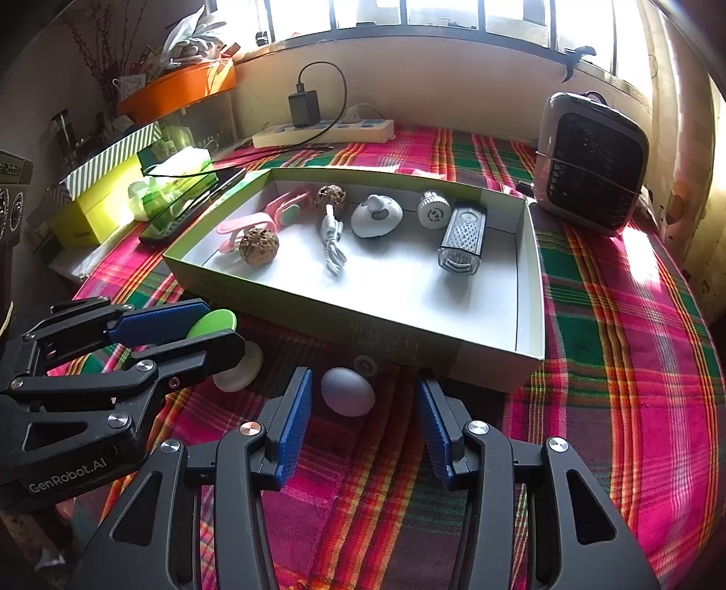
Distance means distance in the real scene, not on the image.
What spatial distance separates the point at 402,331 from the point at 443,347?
0.019 metres

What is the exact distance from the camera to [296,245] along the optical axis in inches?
8.26

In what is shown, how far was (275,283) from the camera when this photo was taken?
18.5cm

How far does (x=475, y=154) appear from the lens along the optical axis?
0.344 metres

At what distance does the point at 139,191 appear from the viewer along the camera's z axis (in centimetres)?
27.0

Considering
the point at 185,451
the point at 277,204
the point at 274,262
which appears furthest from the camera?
the point at 277,204

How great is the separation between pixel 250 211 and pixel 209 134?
1.300 feet

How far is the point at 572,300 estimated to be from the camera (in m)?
0.157

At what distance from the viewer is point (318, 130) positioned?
388mm

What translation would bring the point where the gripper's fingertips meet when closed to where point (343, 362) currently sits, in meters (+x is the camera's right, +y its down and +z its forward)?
(-0.010, -0.006, 0.014)

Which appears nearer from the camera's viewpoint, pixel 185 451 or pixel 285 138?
pixel 185 451

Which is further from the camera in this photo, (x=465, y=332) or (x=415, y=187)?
(x=415, y=187)

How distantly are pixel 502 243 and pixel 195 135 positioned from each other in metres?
0.568

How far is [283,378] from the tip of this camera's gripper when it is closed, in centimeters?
4.3

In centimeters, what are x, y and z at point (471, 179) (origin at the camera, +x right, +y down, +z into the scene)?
(12.4, -14.1, 27.4)

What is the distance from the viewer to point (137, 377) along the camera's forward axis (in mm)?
68

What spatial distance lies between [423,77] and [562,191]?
0.359 m

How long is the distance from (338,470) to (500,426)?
0.078 metres

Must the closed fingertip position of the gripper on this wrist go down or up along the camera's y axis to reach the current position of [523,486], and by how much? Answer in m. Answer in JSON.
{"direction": "down", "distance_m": 0.047}

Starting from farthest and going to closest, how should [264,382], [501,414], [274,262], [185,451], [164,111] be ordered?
[164,111] > [274,262] > [264,382] > [501,414] > [185,451]

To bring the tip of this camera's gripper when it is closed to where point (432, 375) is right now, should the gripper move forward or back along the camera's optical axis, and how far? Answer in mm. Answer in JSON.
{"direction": "back", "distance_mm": 20}

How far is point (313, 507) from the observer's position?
96 millimetres

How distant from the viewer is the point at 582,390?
11.5 cm

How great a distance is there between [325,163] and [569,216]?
11.57 inches

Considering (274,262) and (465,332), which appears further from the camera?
(274,262)

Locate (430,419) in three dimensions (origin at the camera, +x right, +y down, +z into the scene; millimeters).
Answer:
(24, 40, 90)

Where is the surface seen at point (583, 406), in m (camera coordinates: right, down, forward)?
(0.122, 0.056, 0.109)
